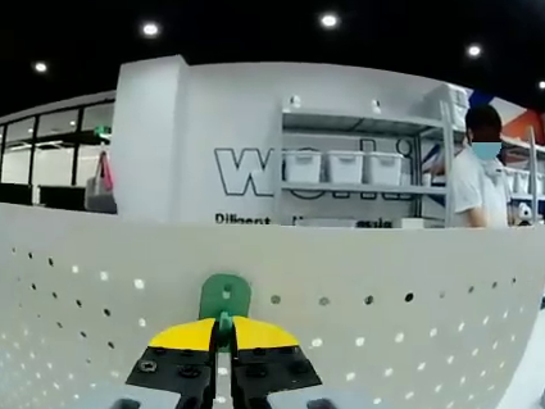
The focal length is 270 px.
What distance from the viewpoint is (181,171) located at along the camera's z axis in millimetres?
2548

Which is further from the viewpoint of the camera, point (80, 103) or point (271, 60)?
point (80, 103)

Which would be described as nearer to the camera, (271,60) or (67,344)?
(67,344)

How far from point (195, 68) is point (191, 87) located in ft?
0.795

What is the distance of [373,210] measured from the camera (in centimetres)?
255.3

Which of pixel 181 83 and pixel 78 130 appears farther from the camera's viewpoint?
pixel 78 130

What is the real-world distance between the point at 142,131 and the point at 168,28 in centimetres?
118.8

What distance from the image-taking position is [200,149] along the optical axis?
8.476 ft

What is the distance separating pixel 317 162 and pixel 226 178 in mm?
969

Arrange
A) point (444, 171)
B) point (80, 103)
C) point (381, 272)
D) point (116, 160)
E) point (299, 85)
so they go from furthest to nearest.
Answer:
point (80, 103) → point (299, 85) → point (116, 160) → point (444, 171) → point (381, 272)

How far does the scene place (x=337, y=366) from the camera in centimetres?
13.7

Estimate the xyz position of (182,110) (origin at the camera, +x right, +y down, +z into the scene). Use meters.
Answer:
(-0.874, -0.939, 2.480)

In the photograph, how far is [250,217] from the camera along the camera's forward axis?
8.552ft

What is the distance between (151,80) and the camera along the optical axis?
2.306 meters

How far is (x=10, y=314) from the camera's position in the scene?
0.142 m

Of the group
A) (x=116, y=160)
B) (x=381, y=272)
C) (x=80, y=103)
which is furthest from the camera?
(x=80, y=103)

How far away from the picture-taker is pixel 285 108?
1936 millimetres

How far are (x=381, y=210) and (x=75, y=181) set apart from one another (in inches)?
150.70

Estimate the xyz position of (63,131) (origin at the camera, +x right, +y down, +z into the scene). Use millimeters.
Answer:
(-3009, -1071, 2984)

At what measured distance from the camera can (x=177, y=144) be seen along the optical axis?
8.009 ft

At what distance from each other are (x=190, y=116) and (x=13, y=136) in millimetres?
3626

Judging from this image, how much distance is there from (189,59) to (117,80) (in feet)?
3.912

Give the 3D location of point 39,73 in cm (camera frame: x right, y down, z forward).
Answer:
(-320.1, -187.0, 240.9)
